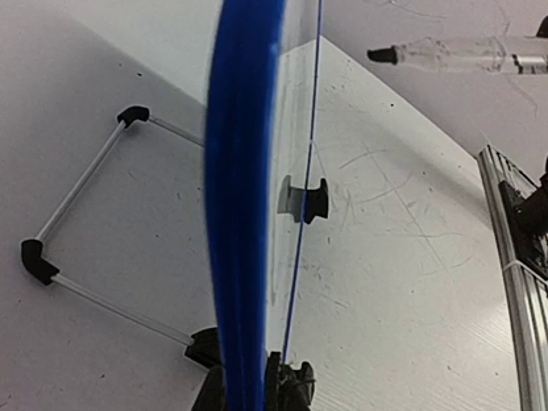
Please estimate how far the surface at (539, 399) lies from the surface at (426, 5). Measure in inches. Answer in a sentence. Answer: The direct distance between the surface at (539, 399) and the surface at (426, 5) works out to 22.8 inches.
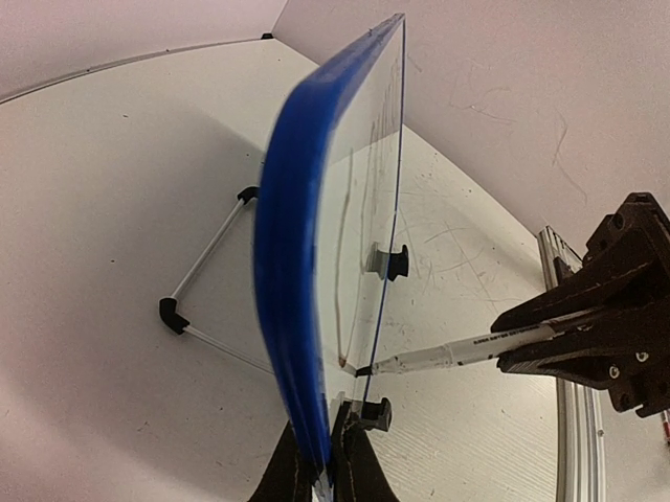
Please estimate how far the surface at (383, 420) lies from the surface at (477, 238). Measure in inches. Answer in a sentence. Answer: The direct distance between the surface at (383, 420) and the surface at (477, 238) works out to 14.3 inches.
